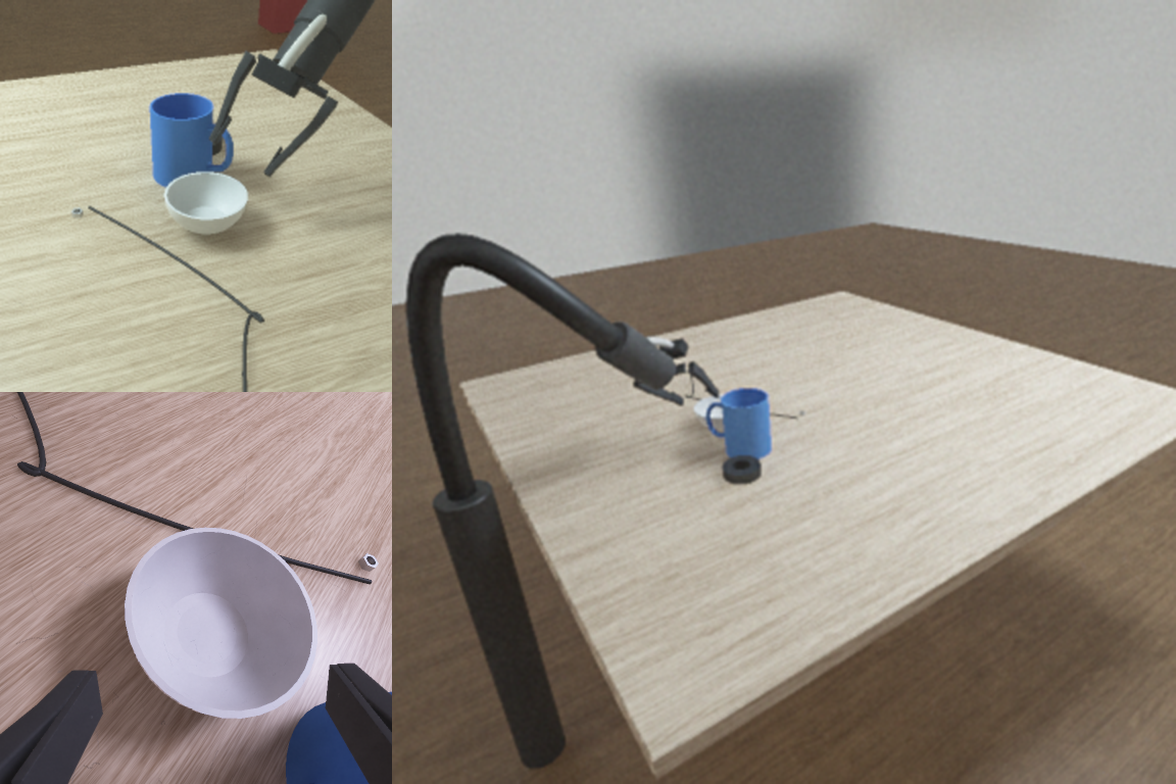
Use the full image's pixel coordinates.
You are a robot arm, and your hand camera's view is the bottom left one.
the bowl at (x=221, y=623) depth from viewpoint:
18.4 centimeters
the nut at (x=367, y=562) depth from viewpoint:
24.0 centimeters
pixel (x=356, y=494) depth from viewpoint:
29.2 centimeters
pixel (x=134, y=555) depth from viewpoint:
19.5 centimeters
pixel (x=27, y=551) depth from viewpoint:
17.8 centimeters
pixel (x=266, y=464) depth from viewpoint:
27.7 centimeters
